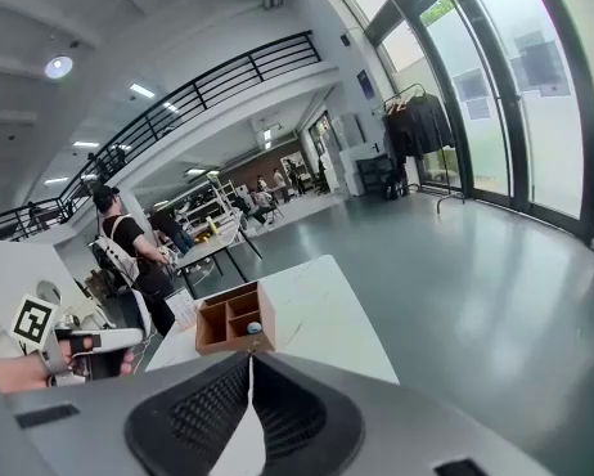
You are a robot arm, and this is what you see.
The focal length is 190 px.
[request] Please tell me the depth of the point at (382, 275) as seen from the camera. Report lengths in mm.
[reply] 1754 millimetres
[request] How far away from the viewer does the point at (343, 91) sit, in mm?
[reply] 3465 millimetres
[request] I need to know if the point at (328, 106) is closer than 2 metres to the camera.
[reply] nope
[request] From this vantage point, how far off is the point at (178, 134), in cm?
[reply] 313.5 centimetres
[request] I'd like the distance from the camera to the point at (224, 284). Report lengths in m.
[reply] 2.552 metres
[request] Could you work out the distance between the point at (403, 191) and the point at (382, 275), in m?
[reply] 1.991 metres
